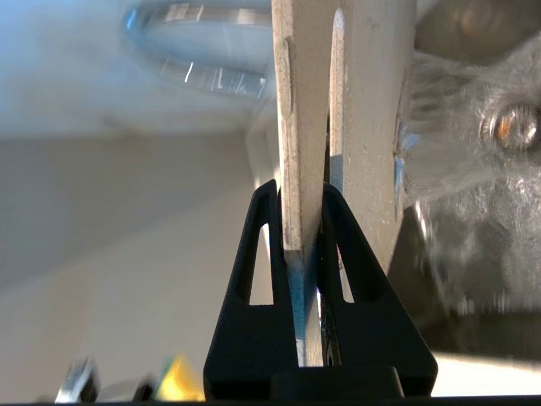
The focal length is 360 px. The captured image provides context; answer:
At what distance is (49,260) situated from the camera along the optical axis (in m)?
0.651

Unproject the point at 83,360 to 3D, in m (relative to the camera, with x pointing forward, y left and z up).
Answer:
(0.637, 0.336, -0.282)

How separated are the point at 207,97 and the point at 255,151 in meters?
0.249

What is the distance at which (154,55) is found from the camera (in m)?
0.528

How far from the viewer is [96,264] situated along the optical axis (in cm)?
68.9

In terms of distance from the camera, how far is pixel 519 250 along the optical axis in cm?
52.1

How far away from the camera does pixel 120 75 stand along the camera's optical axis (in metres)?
0.559

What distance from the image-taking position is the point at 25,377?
59.2cm

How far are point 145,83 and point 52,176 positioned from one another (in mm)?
280

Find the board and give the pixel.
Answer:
(293, 113)

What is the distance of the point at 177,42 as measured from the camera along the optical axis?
20.06 inches

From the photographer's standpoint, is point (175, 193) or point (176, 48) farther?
point (175, 193)

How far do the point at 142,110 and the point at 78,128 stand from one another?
0.474 feet

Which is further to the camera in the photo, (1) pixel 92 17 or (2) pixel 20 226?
(2) pixel 20 226

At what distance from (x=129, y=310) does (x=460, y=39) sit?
70.1cm

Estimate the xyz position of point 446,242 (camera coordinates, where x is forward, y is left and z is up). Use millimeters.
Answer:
(637, -306, -69)

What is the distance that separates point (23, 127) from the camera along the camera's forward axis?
64.9cm
